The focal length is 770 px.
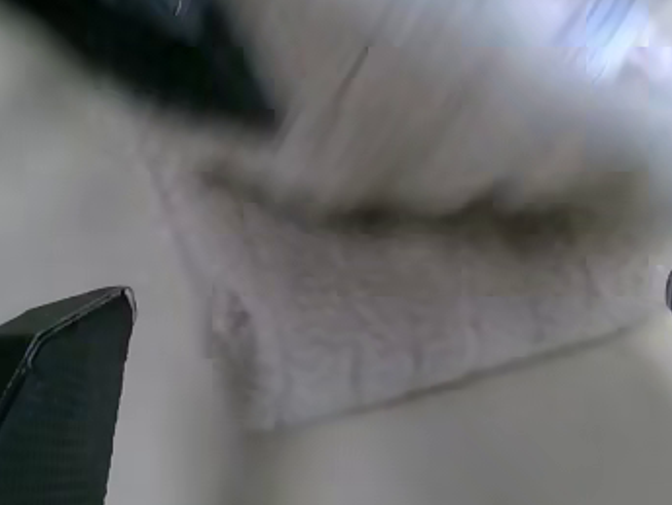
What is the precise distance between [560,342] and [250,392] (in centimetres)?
6.1

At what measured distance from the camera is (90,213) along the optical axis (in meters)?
0.165

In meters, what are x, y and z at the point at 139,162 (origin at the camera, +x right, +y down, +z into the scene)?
(-0.044, -0.020, 0.174)

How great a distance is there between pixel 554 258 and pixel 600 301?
1.2 cm

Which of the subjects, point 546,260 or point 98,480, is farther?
point 546,260

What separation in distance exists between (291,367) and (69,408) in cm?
7.0

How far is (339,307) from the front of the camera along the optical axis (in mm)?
151

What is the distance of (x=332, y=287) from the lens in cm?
15.3

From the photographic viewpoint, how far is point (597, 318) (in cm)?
15.2

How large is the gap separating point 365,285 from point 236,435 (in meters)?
0.039

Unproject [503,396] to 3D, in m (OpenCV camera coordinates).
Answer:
(0.031, 0.027, 0.144)

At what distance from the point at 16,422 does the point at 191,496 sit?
70mm

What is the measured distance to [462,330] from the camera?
14.9 cm

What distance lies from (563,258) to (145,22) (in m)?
0.094

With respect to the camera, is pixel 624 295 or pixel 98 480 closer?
pixel 98 480

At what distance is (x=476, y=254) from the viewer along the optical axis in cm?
15.7

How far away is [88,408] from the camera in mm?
83

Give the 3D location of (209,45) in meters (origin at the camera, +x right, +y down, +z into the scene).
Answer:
(-0.018, -0.030, 0.110)

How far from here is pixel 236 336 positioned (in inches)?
5.79

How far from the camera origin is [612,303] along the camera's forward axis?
0.153 meters
